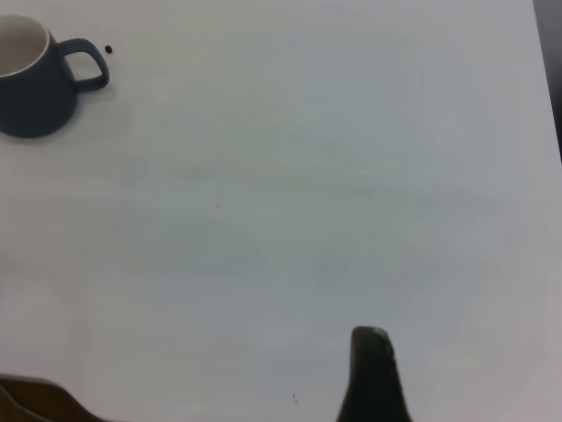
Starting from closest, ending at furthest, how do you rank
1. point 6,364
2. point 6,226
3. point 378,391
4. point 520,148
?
1. point 378,391
2. point 6,364
3. point 6,226
4. point 520,148

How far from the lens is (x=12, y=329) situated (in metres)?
0.462

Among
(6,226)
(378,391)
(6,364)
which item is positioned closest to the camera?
(378,391)

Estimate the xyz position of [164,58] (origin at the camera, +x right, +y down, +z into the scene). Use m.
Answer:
(-0.127, -0.167, 0.610)

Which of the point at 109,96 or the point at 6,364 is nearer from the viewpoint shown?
the point at 6,364

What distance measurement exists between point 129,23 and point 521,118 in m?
0.442

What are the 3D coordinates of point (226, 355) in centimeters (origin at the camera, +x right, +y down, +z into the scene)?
(-4.5, 12.0, 46.0)

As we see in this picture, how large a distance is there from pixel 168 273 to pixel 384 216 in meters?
0.208

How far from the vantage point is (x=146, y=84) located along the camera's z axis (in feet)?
1.942

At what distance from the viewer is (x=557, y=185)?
0.556 m

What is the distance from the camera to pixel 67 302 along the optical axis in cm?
47.5

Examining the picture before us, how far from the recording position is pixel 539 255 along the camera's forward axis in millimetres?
518

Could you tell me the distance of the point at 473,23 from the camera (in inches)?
25.95

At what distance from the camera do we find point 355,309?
48.5 cm

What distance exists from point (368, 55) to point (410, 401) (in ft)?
1.224

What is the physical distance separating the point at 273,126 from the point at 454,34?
25.0 centimetres

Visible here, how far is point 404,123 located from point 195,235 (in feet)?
0.814

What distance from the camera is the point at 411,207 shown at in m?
0.536

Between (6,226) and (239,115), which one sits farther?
(239,115)

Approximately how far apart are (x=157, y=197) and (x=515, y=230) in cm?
34.0

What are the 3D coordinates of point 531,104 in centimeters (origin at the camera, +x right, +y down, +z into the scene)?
(26.9, -11.5, 60.4)

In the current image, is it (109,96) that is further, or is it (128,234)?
(109,96)

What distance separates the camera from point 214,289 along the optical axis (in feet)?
1.599
